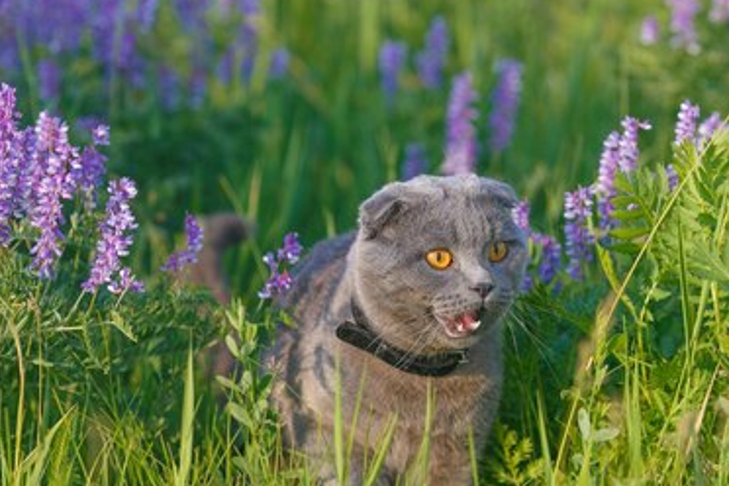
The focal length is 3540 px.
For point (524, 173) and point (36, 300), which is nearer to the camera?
point (36, 300)

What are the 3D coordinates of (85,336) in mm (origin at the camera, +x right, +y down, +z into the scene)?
(-556, 185, 7059)

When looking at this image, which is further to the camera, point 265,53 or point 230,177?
point 265,53

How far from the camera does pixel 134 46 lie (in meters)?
11.4

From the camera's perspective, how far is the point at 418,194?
7321mm

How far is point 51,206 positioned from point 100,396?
45 centimetres

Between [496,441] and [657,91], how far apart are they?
4.16 metres

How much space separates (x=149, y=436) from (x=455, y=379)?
25.7 inches

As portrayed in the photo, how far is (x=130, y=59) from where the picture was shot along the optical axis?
1127cm

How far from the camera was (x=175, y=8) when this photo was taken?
42.1 ft

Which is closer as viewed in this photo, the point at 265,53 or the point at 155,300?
the point at 155,300

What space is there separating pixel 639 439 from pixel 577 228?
188cm

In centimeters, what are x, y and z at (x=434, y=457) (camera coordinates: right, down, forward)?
(15, 45, 743)

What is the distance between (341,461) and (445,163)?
3884 mm

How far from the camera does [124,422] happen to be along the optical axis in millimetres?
7290

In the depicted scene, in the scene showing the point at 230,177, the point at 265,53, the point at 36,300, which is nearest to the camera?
the point at 36,300

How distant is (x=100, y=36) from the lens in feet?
36.9

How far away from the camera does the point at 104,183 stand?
9.81 metres

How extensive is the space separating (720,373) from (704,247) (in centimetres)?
37

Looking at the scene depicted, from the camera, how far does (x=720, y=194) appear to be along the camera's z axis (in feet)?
23.5

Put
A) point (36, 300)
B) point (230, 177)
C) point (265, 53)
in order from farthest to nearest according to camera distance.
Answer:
point (265, 53) > point (230, 177) > point (36, 300)

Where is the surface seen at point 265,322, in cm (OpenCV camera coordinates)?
(-21, 17, 747)

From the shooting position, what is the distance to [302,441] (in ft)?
24.8
